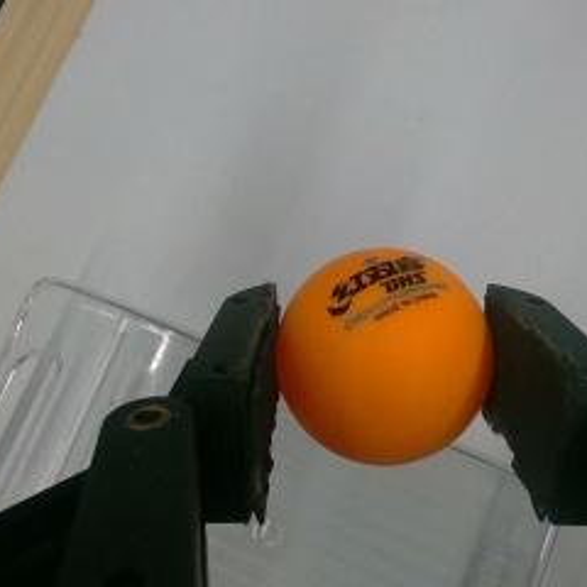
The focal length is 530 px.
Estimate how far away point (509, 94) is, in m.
0.303
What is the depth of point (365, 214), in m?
0.305
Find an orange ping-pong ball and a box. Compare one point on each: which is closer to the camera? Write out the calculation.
Orange ping-pong ball: pixel (385, 358), depth ≈ 7.6 cm
Box: pixel (47, 377), depth ≈ 32.0 cm
Depths: 7.6 < 32.0
Closer: orange ping-pong ball
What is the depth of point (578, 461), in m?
0.070
